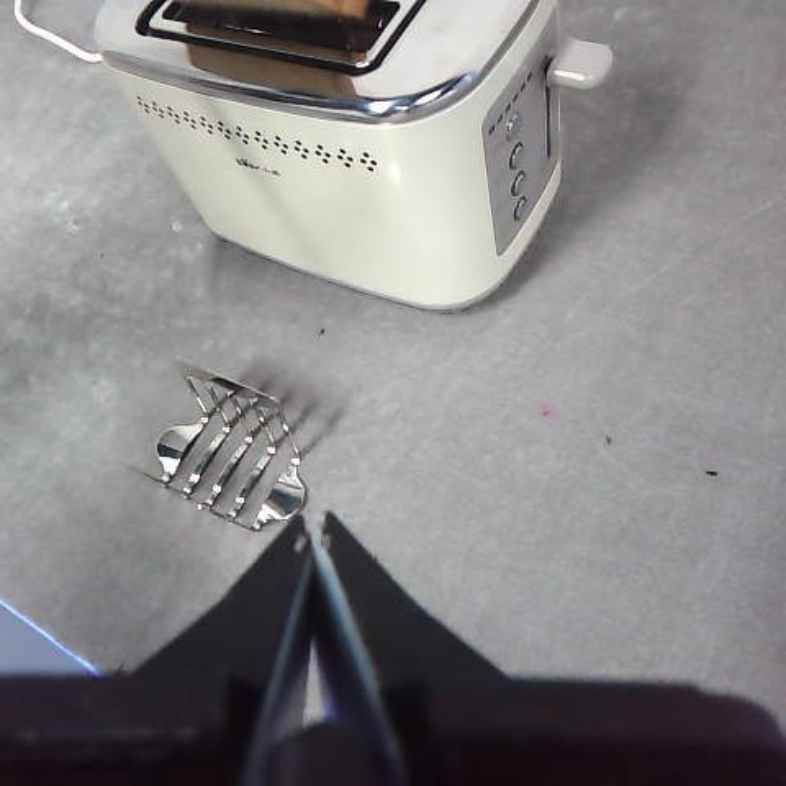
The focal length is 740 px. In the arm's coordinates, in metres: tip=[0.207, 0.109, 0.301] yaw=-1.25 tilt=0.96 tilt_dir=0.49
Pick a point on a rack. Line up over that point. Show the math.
Rack: at (233, 451)
Where the gripper would land: (449, 764)
Error right in the picture ≈ -0.121 m
Error up in the picture ≈ 0.181 m
Picture right, in the arm's axes = (cos(yaw), sin(yaw)) = (cos(-1.25), sin(-1.25)) = (0.315, -0.949)
Picture up, in the arm's axes = (-sin(yaw), cos(yaw)) = (0.949, 0.315)
Move = error right · picture right + error up · picture up = -0.121 · (0.315, -0.949) + 0.181 · (0.949, 0.315) = (0.134, 0.172) m
Goal = tip + move = (0.207, 0.109) + (0.134, 0.172) = (0.341, 0.281) m
Distance to move = √(0.134² + 0.172²) = 0.218 m
Lined up before moving (within 0.02 m)? 0.218 ≥ 0.02, so no
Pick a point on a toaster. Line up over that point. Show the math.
Toaster: at (367, 164)
Where the gripper would land: (449, 764)
Error right in the picture ≈ -0.005 m
Error up in the picture ≈ 0.249 m
Picture right, in the arm's axes = (cos(yaw), sin(yaw)) = (cos(-1.25), sin(-1.25)) = (0.315, -0.949)
Picture up, in the arm's axes = (-sin(yaw), cos(yaw)) = (0.949, 0.315)
Move = error right · picture right + error up · picture up = -0.005 · (0.315, -0.949) + 0.249 · (0.949, 0.315) = (0.235, 0.083) m
Goal = tip + move = (0.207, 0.109) + (0.235, 0.083) = (0.442, 0.192) m
Distance to move = √(0.235² + 0.083²) = 0.249 m
Lined up before moving (within 0.02 m)? 0.249 ≥ 0.02, so no
